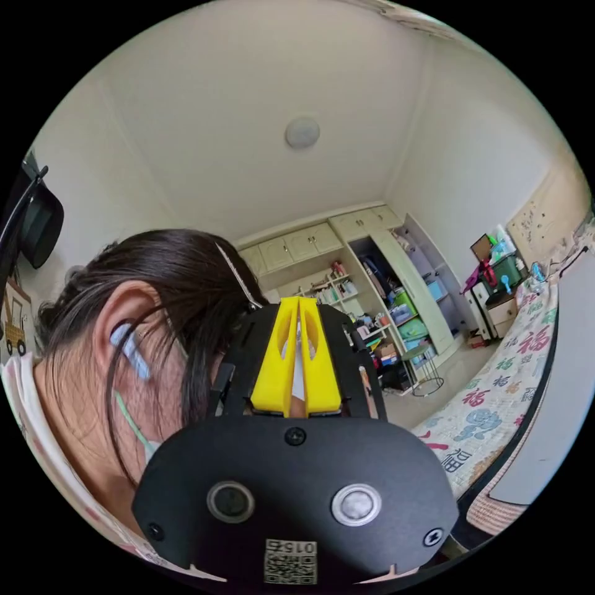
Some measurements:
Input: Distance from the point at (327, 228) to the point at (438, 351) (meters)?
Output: ~3.04 metres
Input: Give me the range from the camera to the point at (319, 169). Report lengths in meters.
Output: ~2.37 metres
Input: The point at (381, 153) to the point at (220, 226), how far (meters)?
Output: ~3.18 metres
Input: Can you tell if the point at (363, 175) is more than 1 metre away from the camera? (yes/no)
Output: yes
